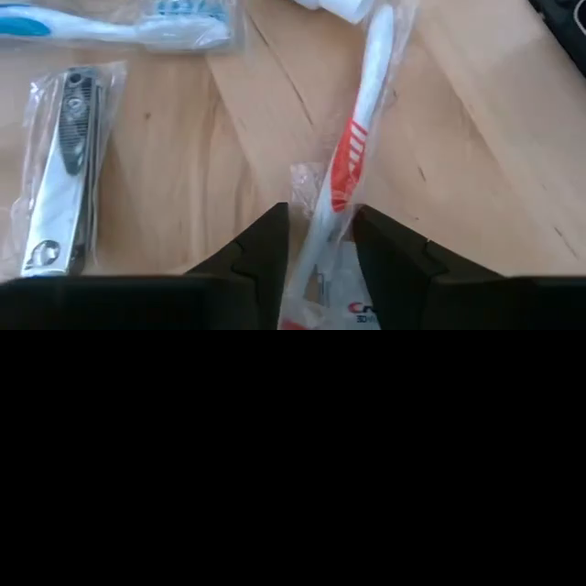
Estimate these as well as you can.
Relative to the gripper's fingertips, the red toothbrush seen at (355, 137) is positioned 1 cm to the right, 3 cm up and 0 cm back.
